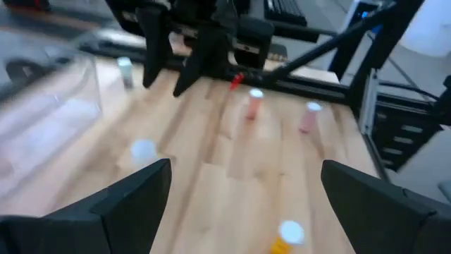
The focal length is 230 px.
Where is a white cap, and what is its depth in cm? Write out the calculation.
Location: (290, 228)
Opposite edges: (279, 232), (304, 232)
Apparent span = 304 - 279 = 25 px
Physical span: about 2.8 cm
Distance = focal length * physical span / apparent span = 230 * 2.8 / 25 = 25.8 cm
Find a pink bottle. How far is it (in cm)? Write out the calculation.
Location: (313, 106)
Opposite edges: (305, 133), (315, 102)
Apparent span = sqrt((315 - 305)^2 + (133 - 102)^2) = 33 px
Physical span: about 6.7 cm
Distance = focal length * physical span / apparent span = 230 * 6.7 / 33 = 46.7 cm
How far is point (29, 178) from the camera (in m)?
0.326
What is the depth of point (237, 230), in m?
0.308
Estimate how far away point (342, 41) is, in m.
0.506
